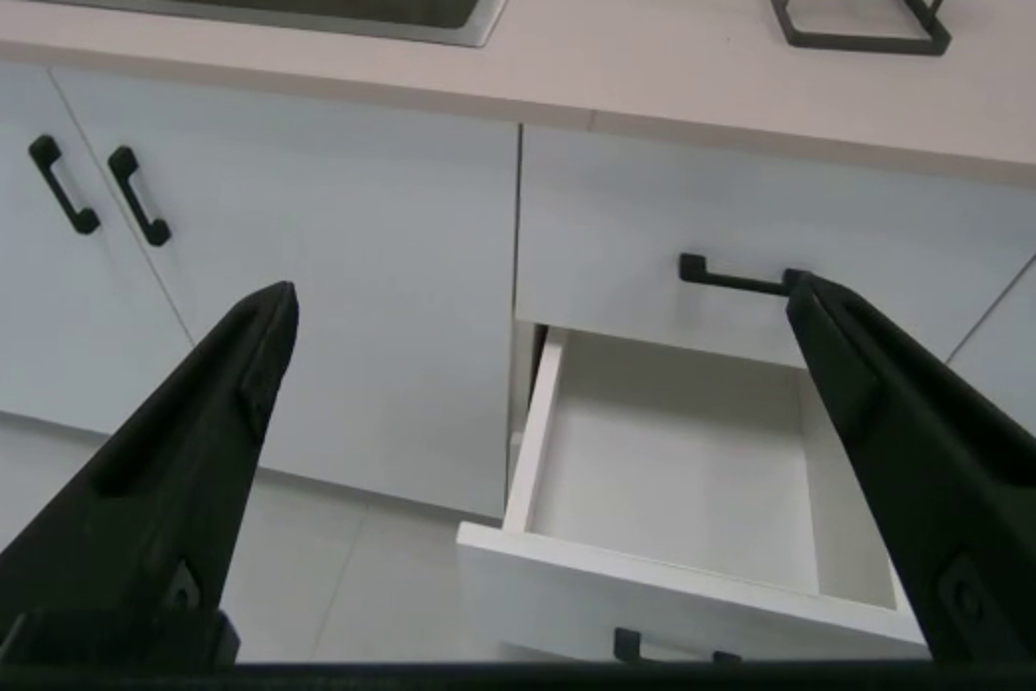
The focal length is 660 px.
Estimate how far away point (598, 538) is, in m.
0.671
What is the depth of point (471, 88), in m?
0.451
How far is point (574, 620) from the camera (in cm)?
54.8
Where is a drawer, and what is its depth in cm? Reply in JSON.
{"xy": [923, 239], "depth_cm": 47.3}
